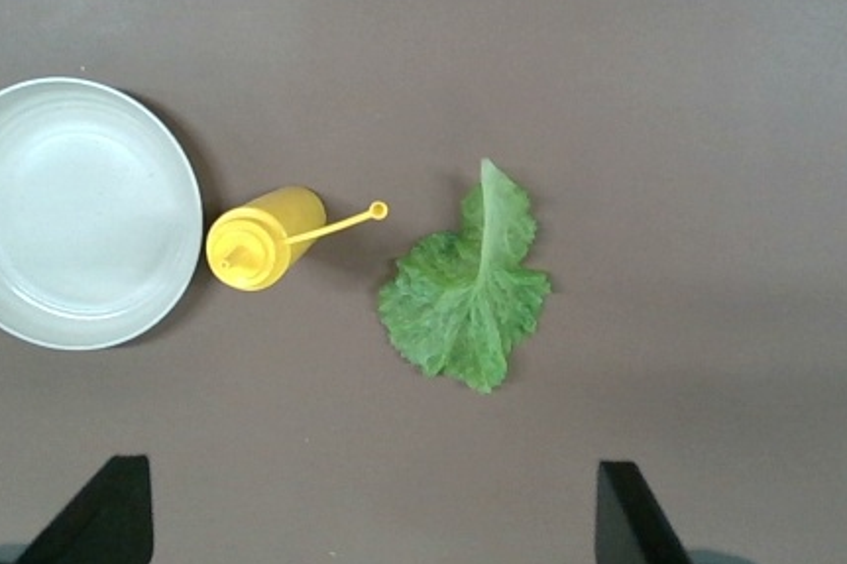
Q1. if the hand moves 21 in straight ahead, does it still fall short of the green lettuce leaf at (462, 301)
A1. no

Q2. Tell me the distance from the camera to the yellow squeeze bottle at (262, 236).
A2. 16.3 in

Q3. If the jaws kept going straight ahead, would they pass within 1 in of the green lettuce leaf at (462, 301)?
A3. no

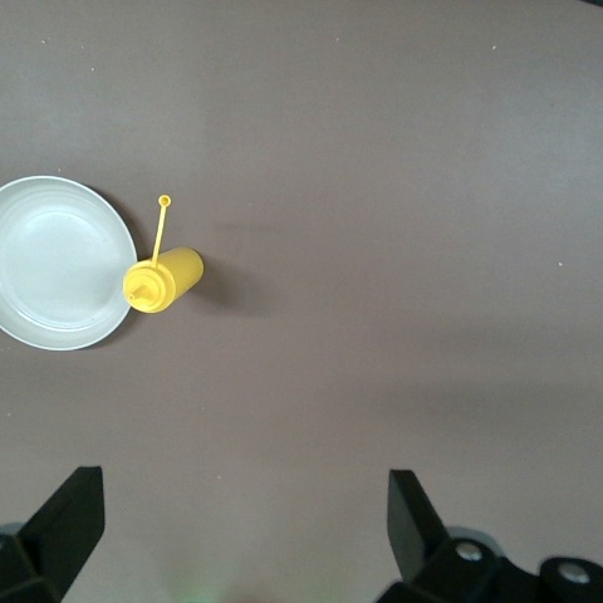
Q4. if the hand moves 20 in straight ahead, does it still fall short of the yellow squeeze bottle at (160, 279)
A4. no

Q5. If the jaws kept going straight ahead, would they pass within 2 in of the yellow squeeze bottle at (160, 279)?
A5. no

